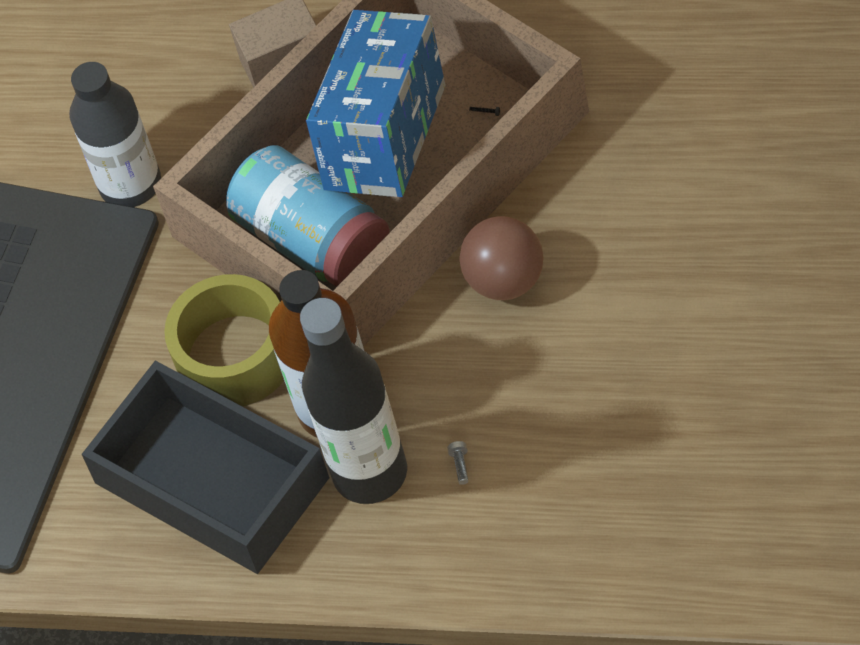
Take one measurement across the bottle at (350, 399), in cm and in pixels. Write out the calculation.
Real span ≈ 5.9 cm
Edge pixels: (310, 412), (385, 388)
Apparent span = √((385 - 310)² + (412 - 388)²) = 79 px
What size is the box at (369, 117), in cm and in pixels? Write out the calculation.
Real span ≈ 15.3 cm
Edge pixels: (341, 191), (409, 14)
Apparent span = √((409 - 341)² + (191 - 14)²) = 190 px
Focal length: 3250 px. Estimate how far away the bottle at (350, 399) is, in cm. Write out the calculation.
Distance = focal length · real span / apparent span = 3250 · 5.9 / 79 = 242.7 cm
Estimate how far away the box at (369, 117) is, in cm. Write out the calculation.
Distance = focal length · real span / apparent span = 3250 · 15.3 / 190 = 261.7 cm
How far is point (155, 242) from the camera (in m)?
2.682
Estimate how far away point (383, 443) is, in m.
2.464
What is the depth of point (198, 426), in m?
2.579
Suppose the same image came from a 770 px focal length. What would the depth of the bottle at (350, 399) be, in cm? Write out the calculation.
Distance = focal length · real span / apparent span = 770 · 5.9 / 79 = 57.5 cm
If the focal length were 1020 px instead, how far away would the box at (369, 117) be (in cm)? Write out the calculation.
Distance = focal length · real span / apparent span = 1020 · 15.3 / 190 = 82.1 cm
